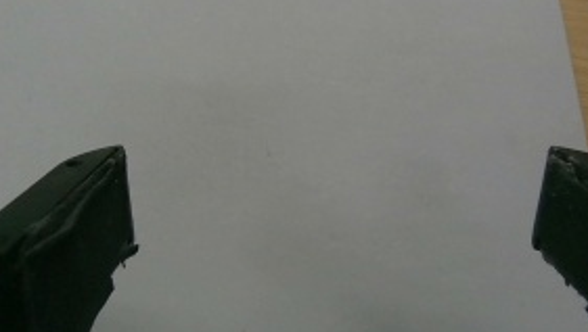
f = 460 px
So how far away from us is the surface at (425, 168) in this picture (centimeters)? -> 16.2 centimetres
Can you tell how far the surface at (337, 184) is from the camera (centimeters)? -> 15.7 centimetres
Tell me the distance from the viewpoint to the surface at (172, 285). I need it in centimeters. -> 13.7 centimetres
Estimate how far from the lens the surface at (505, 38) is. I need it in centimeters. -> 19.8 centimetres
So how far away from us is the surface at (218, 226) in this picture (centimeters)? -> 14.7 centimetres
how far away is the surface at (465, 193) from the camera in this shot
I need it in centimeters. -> 15.7 centimetres
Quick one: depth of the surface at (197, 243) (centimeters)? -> 14.4 centimetres
